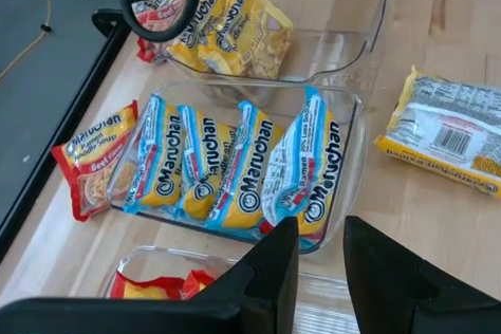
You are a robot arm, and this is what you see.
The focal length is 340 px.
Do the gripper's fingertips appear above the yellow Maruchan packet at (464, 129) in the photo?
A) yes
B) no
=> B
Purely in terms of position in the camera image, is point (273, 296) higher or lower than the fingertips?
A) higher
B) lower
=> B
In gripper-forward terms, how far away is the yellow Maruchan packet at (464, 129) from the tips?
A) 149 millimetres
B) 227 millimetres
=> B
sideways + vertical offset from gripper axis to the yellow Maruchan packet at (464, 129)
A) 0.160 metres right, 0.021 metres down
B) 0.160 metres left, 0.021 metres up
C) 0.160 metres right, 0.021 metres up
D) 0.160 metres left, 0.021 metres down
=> A
